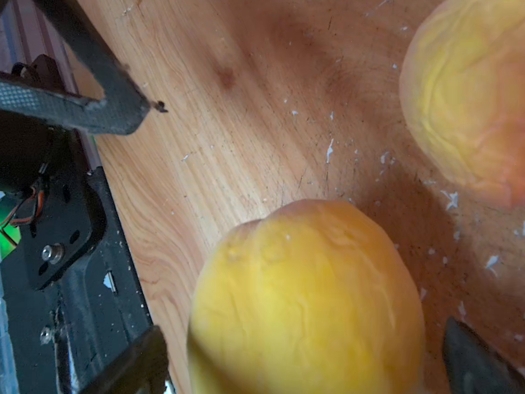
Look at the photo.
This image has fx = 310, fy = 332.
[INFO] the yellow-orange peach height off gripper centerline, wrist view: up 21mm
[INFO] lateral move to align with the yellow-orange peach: left 1mm
